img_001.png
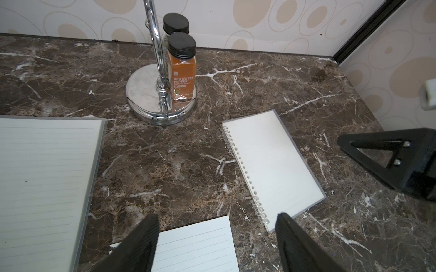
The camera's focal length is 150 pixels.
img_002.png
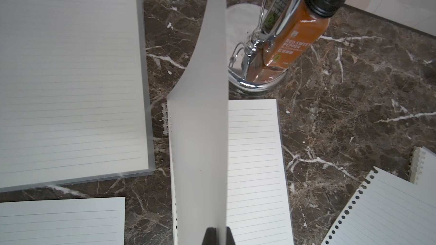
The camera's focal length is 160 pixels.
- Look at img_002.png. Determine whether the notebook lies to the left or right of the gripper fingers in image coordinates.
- Left.
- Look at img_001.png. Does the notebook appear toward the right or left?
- Right.
